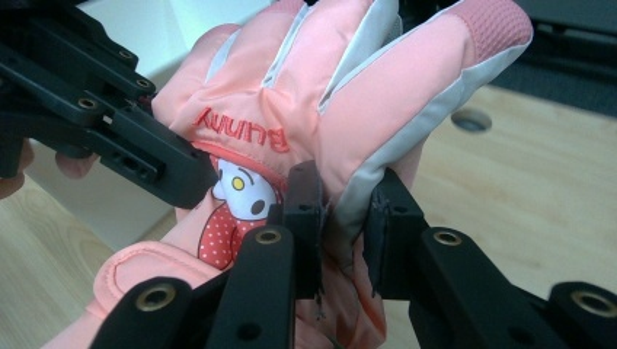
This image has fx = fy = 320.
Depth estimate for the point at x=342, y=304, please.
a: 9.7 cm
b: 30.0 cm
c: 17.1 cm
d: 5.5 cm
a
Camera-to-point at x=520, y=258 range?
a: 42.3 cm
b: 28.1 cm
b
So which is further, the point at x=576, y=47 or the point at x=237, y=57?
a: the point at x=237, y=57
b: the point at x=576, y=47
b
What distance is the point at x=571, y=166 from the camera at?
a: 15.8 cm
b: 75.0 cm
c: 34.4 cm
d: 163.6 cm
c
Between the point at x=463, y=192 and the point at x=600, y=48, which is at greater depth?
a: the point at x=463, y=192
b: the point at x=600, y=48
b
